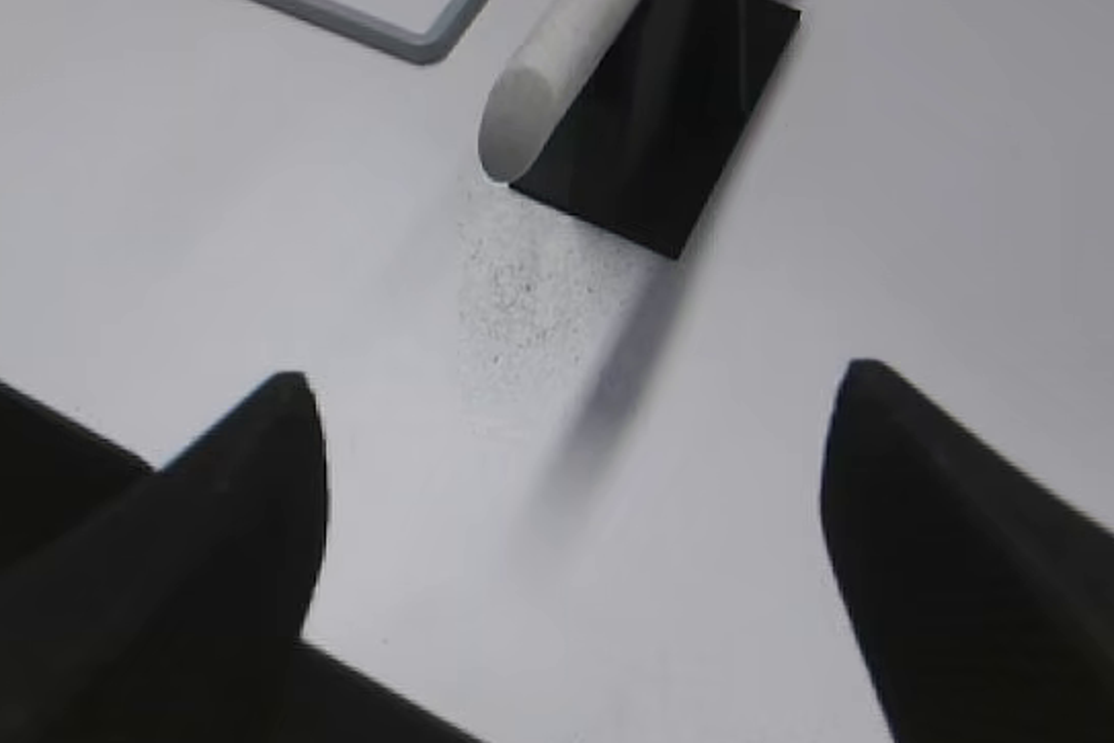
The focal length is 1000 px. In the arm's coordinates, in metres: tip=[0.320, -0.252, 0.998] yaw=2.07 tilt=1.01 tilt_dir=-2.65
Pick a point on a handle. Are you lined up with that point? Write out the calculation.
Handle: pixel (591, 7)
Spot straight below the gripper: (567, 726)
Error right in the picture ≈ 0.006 m
Error up in the picture ≈ 0.157 m
Picture right, in the arm's axes = (cos(yaw), sin(yaw)) = (cos(2.07), sin(2.07)) = (-0.479, 0.878)
Picture up, in the arm's axes = (-sin(yaw), cos(yaw)) = (-0.878, -0.479)
Move = error right × picture right + error up × picture up = 0.006 × (-0.479, 0.878) + 0.157 × (-0.878, -0.479) = (-0.141, -0.070) m
Goal = tip + move = (0.320, -0.252) + (-0.141, -0.070) = (0.179, -0.322) m
Distance to move = √((-0.141)² + (-0.070)²) = 0.157 m
Lined up (within 0.02 m)? 0.157 ≥ 0.02, so no
